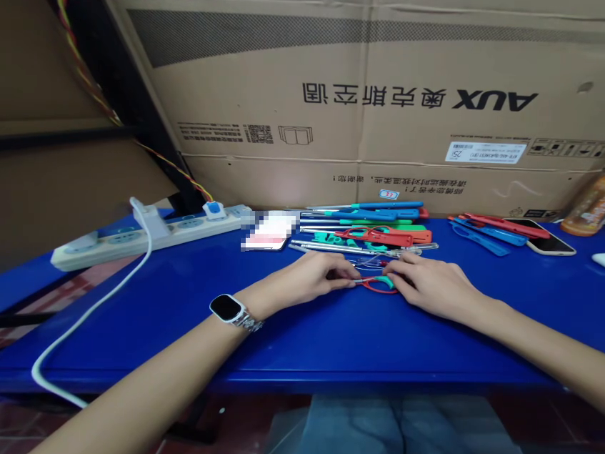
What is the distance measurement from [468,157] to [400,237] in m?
0.245

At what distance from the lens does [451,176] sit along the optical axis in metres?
0.411

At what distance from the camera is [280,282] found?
0.275 metres

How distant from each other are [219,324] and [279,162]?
0.374 meters

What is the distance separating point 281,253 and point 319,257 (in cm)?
15.5

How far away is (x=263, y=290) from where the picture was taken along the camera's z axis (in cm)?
27.0

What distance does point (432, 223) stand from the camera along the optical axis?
1.580 ft

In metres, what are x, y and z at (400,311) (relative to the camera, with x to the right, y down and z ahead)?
(0.123, 0.142, 0.275)

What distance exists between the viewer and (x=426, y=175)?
16.72 inches

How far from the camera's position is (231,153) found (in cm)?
49.3

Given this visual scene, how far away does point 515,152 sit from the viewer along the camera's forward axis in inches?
13.42

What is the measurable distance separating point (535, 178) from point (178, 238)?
0.709 meters

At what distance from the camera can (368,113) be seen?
368 mm

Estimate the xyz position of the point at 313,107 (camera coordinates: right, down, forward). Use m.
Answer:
(0.018, -0.267, 0.384)

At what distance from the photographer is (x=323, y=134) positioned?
0.413 meters

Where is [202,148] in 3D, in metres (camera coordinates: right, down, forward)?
(-0.185, -0.201, 0.499)

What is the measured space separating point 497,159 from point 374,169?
24.3cm

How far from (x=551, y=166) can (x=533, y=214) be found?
16.1cm
